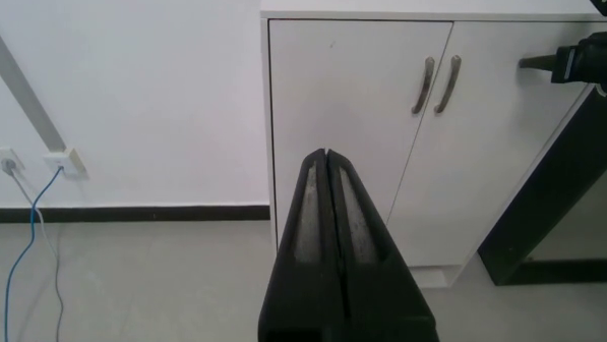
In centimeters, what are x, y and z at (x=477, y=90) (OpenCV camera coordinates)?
(29.8, -13.9, 57.7)

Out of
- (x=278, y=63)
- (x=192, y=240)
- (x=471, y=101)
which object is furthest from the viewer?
(x=192, y=240)

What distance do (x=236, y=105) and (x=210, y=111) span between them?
76 millimetres

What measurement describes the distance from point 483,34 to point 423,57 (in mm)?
91

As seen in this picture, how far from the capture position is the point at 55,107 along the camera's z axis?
35.23 inches

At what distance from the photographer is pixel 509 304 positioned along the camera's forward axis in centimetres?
109.5

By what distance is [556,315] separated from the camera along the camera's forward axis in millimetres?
1081

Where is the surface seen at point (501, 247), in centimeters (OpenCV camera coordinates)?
(63.2, 24.5, 106.6)

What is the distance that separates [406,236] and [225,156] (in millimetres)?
585

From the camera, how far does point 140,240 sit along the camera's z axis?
46.20 inches

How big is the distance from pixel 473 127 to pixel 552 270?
81.6cm

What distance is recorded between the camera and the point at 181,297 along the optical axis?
3.449ft

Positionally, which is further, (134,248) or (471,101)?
(134,248)

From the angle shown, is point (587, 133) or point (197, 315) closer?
point (587, 133)

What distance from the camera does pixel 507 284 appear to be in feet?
3.754

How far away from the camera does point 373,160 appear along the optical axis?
678 millimetres

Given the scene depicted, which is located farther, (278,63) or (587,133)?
(587,133)

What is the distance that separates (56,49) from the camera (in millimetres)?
789

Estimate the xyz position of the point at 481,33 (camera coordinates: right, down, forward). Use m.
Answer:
(0.268, -0.207, 0.507)

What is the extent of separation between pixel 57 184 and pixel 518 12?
1313 millimetres

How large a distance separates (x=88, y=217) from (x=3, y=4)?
2.374 feet

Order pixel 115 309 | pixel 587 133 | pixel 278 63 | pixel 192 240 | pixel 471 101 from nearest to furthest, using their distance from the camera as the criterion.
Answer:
pixel 278 63
pixel 471 101
pixel 587 133
pixel 115 309
pixel 192 240

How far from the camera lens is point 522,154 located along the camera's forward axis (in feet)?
2.275
